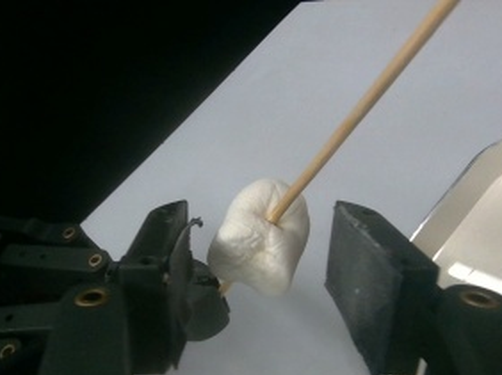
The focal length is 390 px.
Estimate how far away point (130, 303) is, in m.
0.075
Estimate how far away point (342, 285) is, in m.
0.097
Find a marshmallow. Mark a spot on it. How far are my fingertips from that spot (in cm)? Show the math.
Where the fingertips would meet: at (252, 235), depth ≈ 11.2 cm
Marshmallow: at (255, 253), depth ≈ 10.9 cm
Forward = object depth - fingertip depth = 10.9 - 11.2 = -0.3 cm
Right of the fingertips ≈ 0.1 cm
Down from the fingertips ≈ 0.5 cm
Straight-line distance = sqrt(forward^2 + right^2 + down^2) = sqrt((-0.3)^2 + 0.1^2 + 0.5^2) = 0.6 cm
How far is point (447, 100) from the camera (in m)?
0.267
